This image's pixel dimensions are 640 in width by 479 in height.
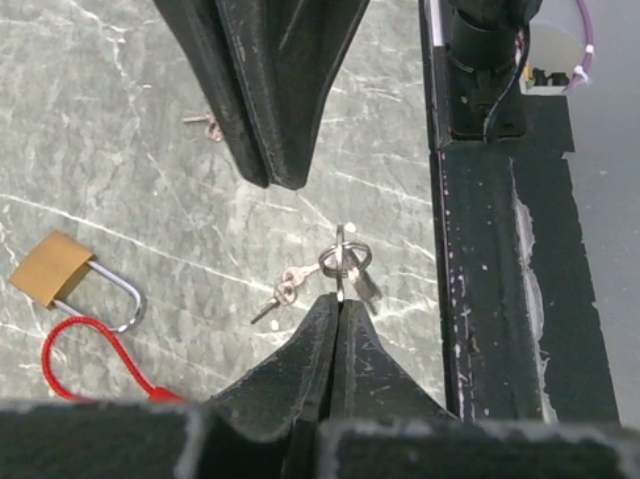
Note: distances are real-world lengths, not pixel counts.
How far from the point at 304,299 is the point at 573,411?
0.741 ft

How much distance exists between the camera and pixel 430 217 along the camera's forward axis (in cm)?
49.3

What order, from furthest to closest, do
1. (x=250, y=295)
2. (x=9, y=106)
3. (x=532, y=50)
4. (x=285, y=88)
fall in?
(x=9, y=106) > (x=532, y=50) > (x=250, y=295) > (x=285, y=88)

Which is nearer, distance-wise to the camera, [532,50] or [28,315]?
[28,315]

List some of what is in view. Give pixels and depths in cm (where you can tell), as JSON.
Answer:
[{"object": "brass padlock", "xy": [54, 270], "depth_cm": 49.0}, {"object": "red cable", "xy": [80, 349]}, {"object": "small key ring", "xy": [331, 264]}]

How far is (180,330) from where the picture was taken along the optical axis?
1.546 ft

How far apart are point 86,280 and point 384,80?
1.095ft

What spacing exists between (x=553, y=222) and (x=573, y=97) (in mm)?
142

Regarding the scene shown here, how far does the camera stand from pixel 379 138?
53.6 cm

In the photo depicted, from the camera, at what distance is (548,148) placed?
1.665 ft

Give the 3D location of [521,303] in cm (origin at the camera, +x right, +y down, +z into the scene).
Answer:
(16.4, 5.2, 44.8)

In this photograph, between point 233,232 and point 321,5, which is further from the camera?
point 233,232

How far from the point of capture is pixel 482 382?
0.426 metres

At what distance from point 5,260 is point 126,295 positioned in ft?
0.391

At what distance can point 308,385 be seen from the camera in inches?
3.49

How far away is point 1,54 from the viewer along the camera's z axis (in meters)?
0.630

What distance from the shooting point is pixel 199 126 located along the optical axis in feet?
1.841

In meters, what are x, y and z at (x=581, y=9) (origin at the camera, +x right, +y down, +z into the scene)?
(0.277, -0.243, 0.578)
